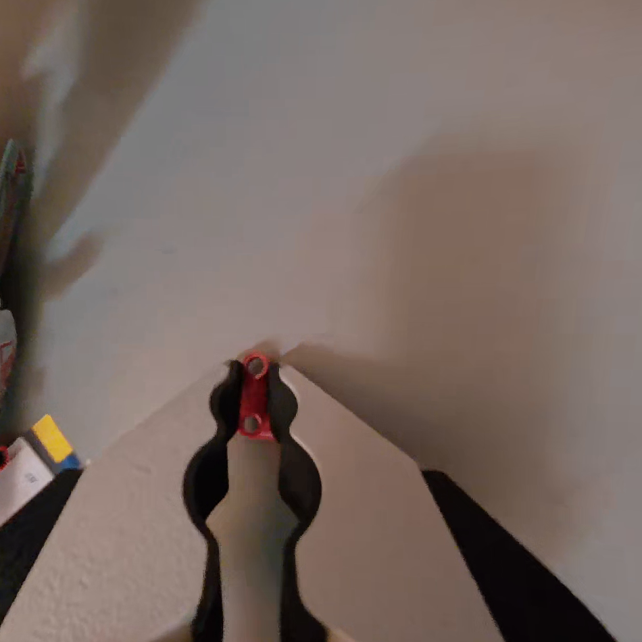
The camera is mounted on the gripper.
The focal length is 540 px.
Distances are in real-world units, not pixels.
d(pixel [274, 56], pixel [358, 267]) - 2.8 inches
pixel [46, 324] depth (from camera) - 6.7 inches
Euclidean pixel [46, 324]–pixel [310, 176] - 3.7 inches
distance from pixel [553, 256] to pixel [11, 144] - 6.4 inches
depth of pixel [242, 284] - 6.5 inches
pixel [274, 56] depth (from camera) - 7.1 inches
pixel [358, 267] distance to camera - 6.4 inches
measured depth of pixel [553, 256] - 6.2 inches
